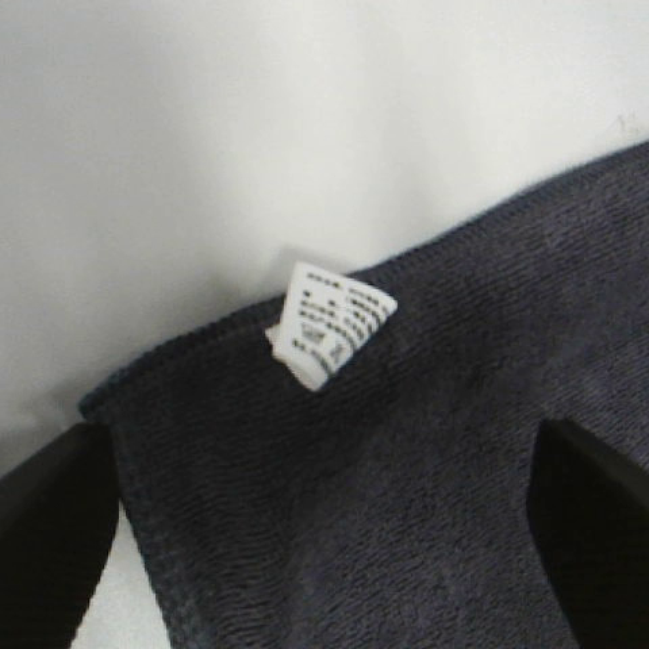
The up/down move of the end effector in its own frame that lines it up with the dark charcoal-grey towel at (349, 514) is 2 centimetres down.
